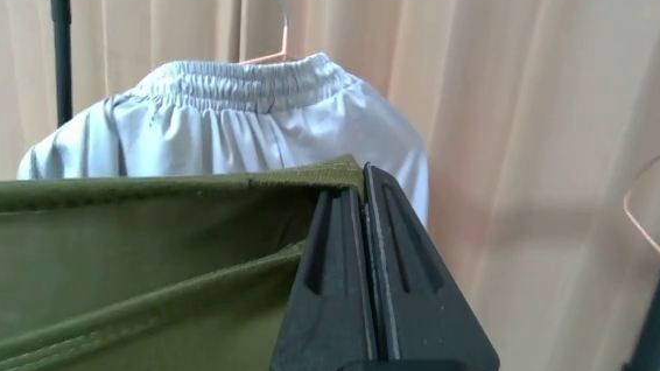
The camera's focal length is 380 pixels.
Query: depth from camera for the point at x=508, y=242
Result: The camera is 513 mm from the point at x=508, y=242.
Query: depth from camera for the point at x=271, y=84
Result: The camera is 403 mm from the point at x=271, y=84.
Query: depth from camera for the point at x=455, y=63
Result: The camera is 480 mm from the point at x=455, y=63.
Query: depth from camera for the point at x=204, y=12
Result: The camera is 559 mm from the point at x=204, y=12.
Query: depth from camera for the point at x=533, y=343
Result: The camera is 530 mm from the point at x=533, y=343.
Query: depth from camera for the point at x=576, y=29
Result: The camera is 424 mm from the point at x=576, y=29.
